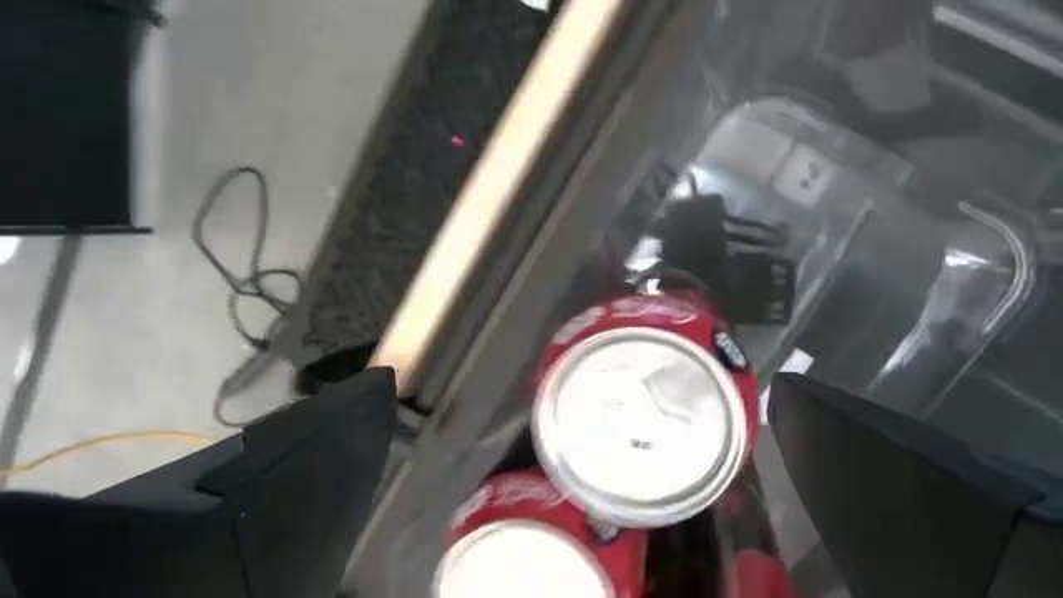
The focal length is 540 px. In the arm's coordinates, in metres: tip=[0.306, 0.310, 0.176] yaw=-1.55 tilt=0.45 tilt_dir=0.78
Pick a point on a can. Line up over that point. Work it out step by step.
Can: pixel (643, 412)
Spot straight below the gripper: (615, 373)
Error right in the image ≈ 0.007 m
Error up in the image ≈ -0.011 m
Image right, in the arm's axes = (cos(yaw), sin(yaw)) = (cos(-1.55), sin(-1.55)) = (0.021, -1.000)
Image up, in the arm's axes = (-sin(yaw), cos(yaw)) = (1.000, 0.021)
Move = error right × image right + error up × image up = 0.007 × (0.021, -1.000) + (-0.011) × (1.000, 0.021) = (-0.011, -0.007) m
Goal = tip + move = (0.306, 0.310) + (-0.011, -0.007) = (0.295, 0.303) m
Length of the move = √((-0.011)² + (-0.007)²) = 0.013 m
Lined up to begin with (within 0.02 m)? 0.013 < 0.02, so yes
